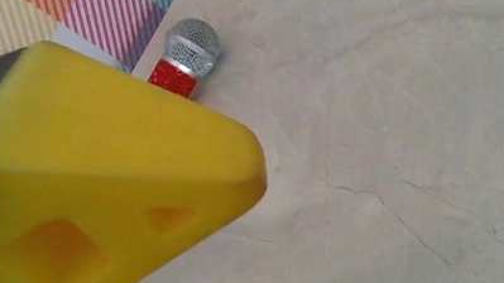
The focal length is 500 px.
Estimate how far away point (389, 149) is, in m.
0.290
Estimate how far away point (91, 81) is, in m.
0.066
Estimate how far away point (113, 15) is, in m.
0.612
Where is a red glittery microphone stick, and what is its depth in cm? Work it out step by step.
Location: (191, 53)
Edges: (164, 47), (212, 66)
Size in pixels = √((212 − 164)² + (66 − 47)²) = 52 px
Physical size ≈ 4.4 cm
Depth = focal length × physical size / size in pixels = 500 × 4.4 / 52 = 42.3 cm
